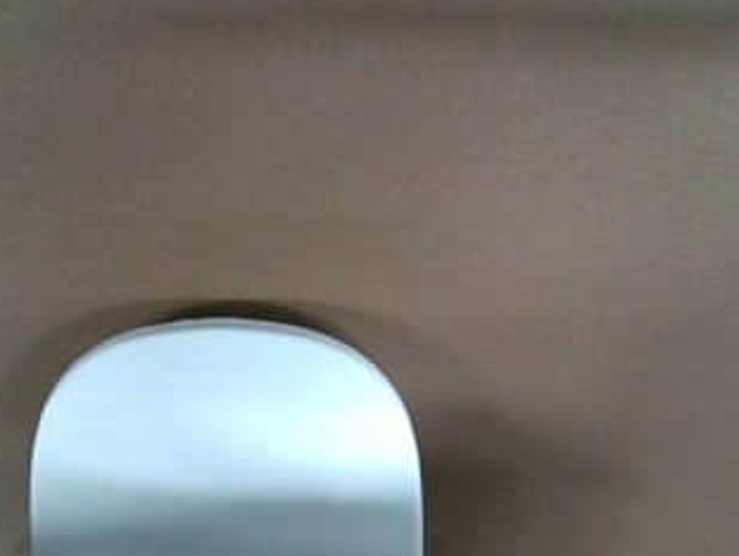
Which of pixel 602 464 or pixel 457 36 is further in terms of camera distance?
pixel 602 464

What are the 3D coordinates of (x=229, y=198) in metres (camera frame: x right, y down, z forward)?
(-0.019, -0.011, 0.125)

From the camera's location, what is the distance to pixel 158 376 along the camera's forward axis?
128mm

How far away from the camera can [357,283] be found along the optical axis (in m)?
0.133

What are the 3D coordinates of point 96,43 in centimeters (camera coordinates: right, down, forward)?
(-3.5, -3.0, 11.4)

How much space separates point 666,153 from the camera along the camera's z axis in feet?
0.415

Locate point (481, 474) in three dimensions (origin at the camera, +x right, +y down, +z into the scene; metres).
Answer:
(0.018, 0.032, 0.151)

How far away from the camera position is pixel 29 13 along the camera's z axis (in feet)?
0.366

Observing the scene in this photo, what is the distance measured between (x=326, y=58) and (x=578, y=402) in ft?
0.217

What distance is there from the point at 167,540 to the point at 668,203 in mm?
87

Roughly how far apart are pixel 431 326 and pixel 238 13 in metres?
0.053

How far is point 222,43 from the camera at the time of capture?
4.54 inches

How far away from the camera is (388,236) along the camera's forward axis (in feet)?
0.425

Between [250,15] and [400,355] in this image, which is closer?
[250,15]

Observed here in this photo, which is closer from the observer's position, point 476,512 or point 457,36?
point 457,36

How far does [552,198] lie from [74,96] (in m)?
0.065

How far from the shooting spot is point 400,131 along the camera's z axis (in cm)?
12.2

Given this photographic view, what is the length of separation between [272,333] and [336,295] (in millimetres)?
12

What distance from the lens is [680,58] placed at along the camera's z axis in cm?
12.0

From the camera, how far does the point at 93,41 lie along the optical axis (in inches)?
4.48

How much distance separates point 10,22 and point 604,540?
0.123 metres
